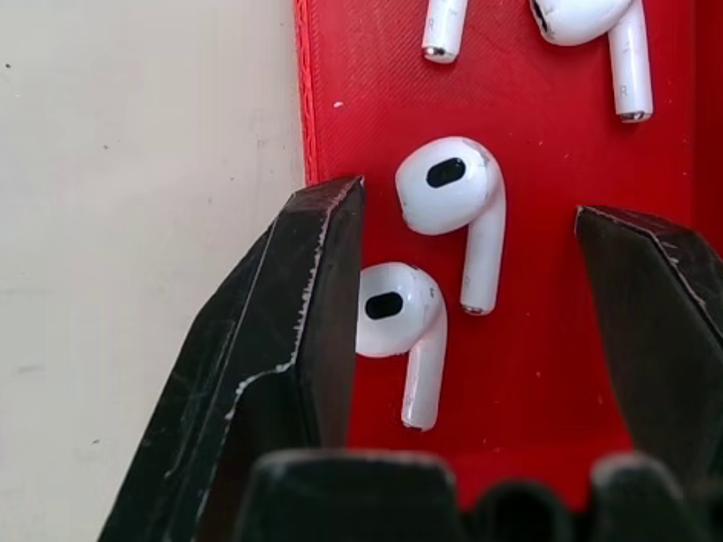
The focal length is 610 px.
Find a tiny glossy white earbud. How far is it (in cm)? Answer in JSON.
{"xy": [449, 181], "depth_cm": 10.0}
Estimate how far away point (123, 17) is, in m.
0.107
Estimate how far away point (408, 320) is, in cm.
10.3
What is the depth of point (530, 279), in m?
0.111
